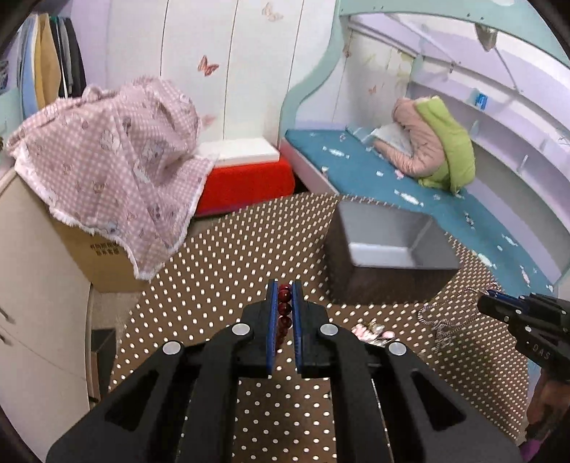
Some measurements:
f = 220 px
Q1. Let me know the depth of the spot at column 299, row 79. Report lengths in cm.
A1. 118.6 cm

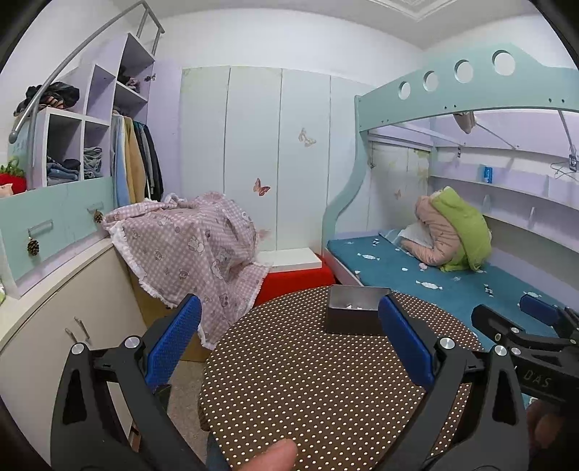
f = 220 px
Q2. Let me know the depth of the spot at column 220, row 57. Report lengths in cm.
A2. 123.3 cm

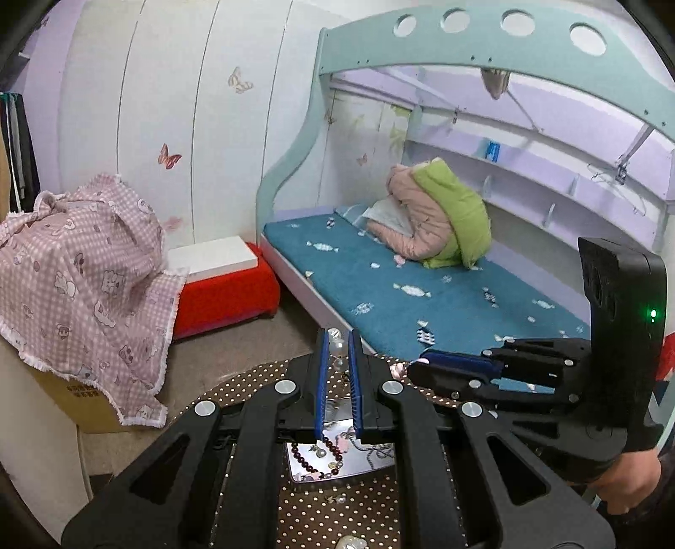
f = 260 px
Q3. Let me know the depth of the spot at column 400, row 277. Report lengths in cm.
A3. 118.0 cm

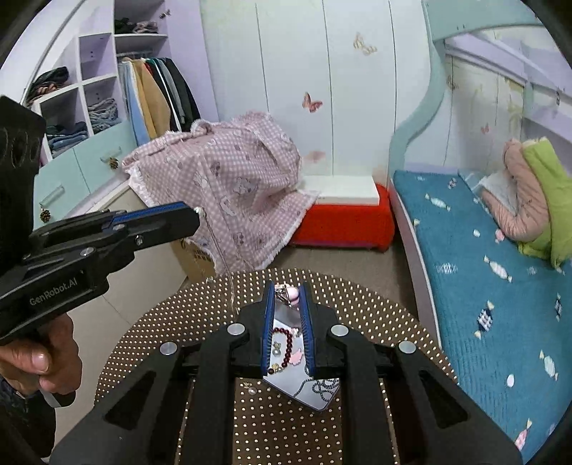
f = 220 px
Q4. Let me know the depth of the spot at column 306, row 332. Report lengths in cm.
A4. 8.5 cm

